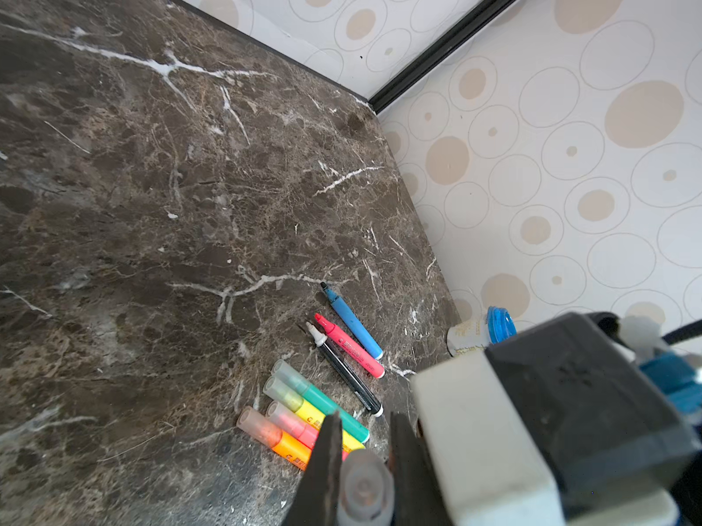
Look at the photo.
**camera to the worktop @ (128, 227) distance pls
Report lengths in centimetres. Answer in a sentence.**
The distance between the lens and the worktop @ (128, 227) is 22.7 cm.

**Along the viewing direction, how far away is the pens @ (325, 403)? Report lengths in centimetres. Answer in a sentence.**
The estimated depth of the pens @ (325, 403) from the camera is 28.7 cm.

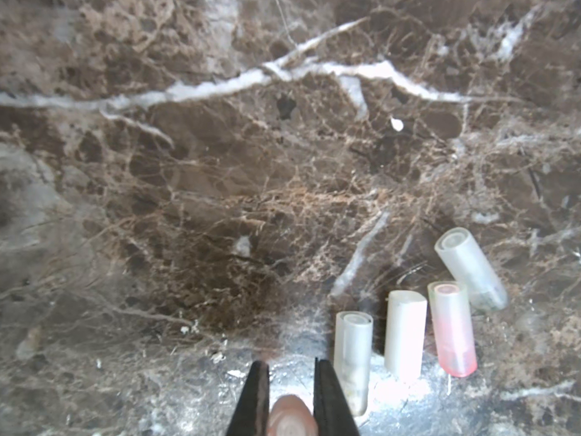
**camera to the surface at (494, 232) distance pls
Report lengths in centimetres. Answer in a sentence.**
The distance between the lens and the surface at (494, 232) is 13.6 cm.

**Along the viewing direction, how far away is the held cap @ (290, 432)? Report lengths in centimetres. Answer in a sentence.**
The estimated depth of the held cap @ (290, 432) from the camera is 6.5 cm.

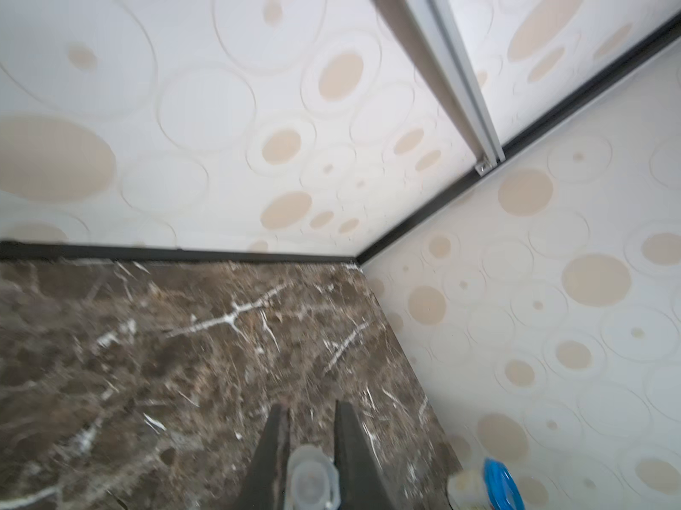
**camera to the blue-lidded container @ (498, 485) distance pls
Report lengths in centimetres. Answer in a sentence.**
The distance between the lens and the blue-lidded container @ (498, 485) is 56.7 cm.

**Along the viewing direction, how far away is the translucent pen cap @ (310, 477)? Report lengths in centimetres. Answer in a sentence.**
The estimated depth of the translucent pen cap @ (310, 477) from the camera is 6.4 cm.

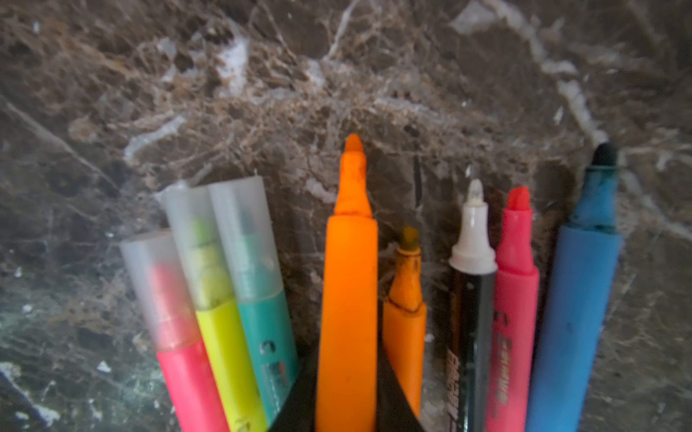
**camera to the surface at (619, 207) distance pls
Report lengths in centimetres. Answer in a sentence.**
The distance between the lens and the surface at (619, 207) is 8.9 cm.

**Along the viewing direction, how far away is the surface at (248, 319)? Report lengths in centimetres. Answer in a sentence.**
The estimated depth of the surface at (248, 319) from the camera is 7.7 cm.

